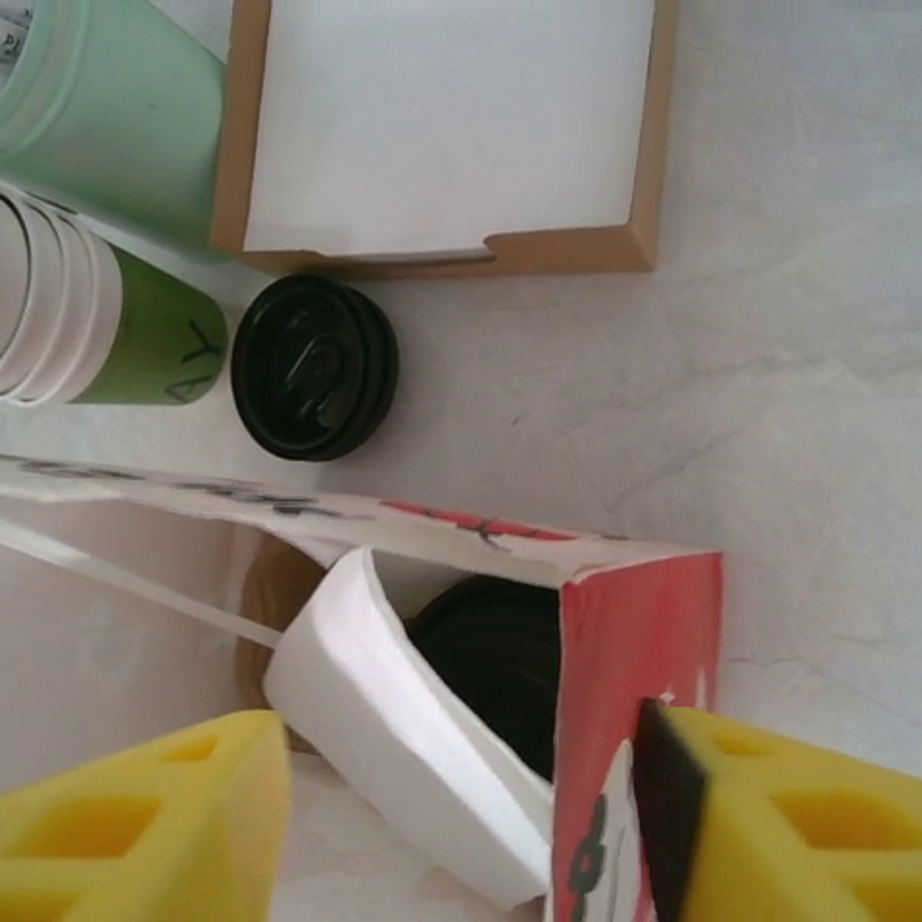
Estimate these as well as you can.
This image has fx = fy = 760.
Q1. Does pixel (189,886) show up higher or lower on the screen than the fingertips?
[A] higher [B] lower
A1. B

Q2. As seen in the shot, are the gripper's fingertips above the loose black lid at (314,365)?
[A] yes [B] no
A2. B

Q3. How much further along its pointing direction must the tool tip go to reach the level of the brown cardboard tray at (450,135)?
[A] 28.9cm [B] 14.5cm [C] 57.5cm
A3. A

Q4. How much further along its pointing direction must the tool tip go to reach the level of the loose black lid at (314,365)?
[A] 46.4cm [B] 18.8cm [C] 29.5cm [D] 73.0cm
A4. C

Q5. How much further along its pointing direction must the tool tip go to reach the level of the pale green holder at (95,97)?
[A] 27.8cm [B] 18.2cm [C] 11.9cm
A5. A

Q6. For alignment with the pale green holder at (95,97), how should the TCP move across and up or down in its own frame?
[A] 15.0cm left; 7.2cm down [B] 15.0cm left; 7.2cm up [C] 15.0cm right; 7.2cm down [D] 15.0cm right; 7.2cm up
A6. B

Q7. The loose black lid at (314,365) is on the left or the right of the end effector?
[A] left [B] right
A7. A

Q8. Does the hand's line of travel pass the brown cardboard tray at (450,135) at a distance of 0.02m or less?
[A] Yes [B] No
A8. B

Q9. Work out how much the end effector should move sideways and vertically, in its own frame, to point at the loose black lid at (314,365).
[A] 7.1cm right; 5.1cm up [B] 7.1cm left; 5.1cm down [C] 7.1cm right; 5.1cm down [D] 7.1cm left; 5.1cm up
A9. B

